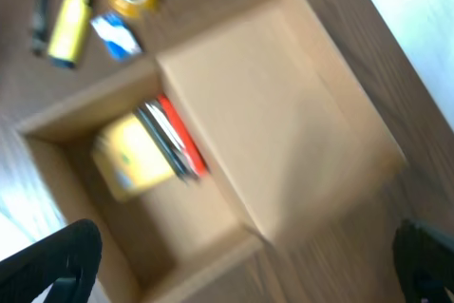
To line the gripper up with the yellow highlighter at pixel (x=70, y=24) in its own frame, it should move 20.7 cm left and 3.5 cm up.
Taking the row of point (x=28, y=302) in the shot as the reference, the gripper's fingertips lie above it.
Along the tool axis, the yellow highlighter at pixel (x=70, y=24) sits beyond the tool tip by 31.1 cm.
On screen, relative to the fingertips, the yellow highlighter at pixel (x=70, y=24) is higher.
